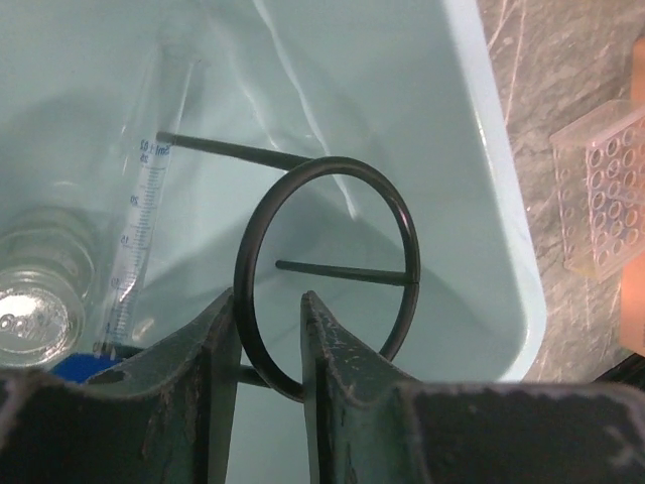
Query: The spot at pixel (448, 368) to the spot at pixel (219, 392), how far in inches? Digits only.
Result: 5.0
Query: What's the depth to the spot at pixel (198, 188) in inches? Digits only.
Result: 9.5
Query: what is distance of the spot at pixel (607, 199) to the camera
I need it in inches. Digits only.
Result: 14.8
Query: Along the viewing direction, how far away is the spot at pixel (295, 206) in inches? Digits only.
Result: 10.7
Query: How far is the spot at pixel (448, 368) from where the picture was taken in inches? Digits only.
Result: 7.6
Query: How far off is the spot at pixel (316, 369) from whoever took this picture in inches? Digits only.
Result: 3.3
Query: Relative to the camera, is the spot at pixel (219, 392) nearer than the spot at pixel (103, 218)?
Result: Yes
